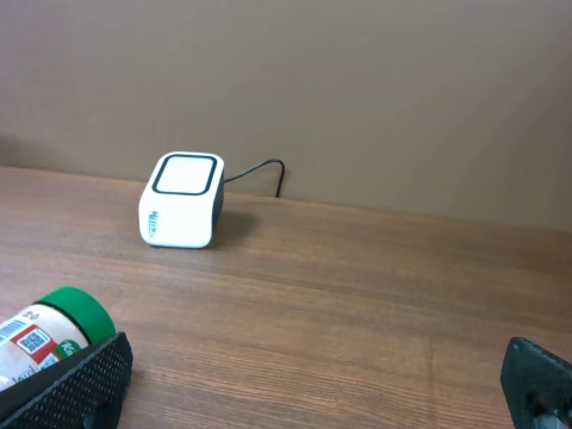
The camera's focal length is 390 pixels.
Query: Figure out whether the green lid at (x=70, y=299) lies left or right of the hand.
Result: Left.
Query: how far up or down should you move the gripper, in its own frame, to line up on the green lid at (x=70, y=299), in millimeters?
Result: 106 mm down.
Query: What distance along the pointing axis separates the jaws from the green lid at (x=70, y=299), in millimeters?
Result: ~161 mm.
